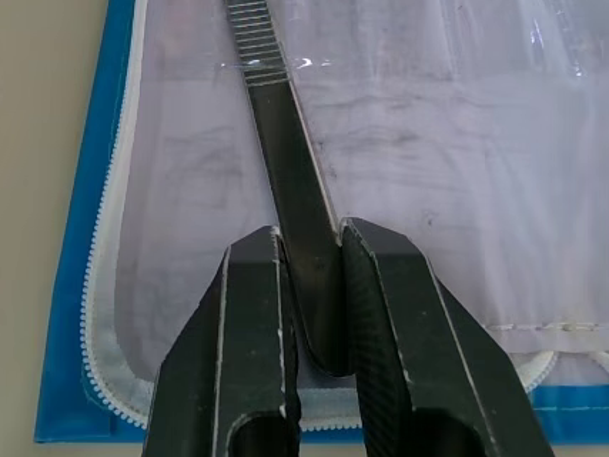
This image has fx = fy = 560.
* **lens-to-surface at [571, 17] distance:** 0.128m.
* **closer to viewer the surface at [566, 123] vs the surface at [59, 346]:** The surface at [59, 346].
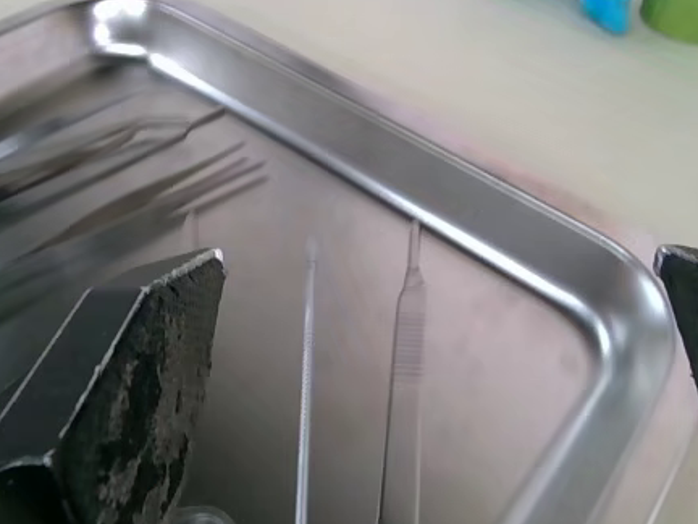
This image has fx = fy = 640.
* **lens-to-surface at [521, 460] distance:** 0.177m.
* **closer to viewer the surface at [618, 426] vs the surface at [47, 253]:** The surface at [618, 426].
